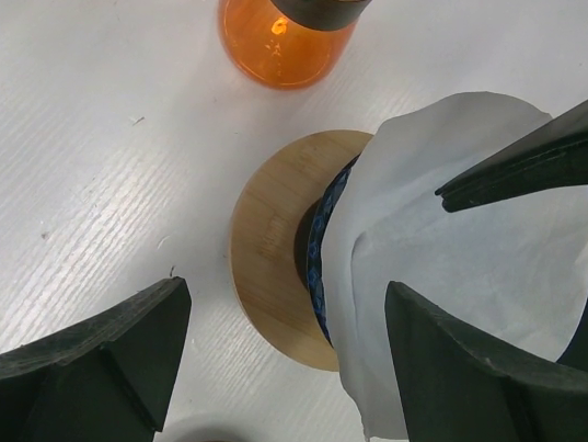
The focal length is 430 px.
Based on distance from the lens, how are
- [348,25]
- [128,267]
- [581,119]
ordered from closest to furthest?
1. [581,119]
2. [348,25]
3. [128,267]

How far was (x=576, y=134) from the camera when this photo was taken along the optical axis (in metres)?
0.100

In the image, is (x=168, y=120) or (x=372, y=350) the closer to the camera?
(x=372, y=350)

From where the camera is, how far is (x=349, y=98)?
32.0 cm

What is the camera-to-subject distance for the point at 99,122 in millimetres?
267

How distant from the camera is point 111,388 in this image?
0.089 meters

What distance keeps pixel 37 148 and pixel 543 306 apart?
274mm

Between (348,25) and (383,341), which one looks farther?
(348,25)

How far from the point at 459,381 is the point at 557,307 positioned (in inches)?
3.82

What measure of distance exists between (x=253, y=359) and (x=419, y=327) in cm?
20.6

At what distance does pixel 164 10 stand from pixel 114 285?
18.0 centimetres

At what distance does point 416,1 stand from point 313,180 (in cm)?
22.2

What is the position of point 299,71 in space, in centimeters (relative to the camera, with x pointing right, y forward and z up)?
(0.4, 28.9, 9.9)

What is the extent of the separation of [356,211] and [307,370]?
198 mm

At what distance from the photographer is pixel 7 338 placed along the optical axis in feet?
0.806

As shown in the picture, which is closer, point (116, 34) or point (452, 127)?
point (452, 127)

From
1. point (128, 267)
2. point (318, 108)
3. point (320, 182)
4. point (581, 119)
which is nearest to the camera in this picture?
point (581, 119)

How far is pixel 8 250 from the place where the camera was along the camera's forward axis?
24.9 cm

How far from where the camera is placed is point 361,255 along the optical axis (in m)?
0.144

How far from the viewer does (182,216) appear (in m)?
0.279

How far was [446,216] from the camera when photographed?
15.1 cm

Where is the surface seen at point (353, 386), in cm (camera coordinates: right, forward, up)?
(1.8, 13.0, -5.1)

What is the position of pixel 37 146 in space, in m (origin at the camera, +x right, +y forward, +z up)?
(-0.152, 0.256, 0.044)
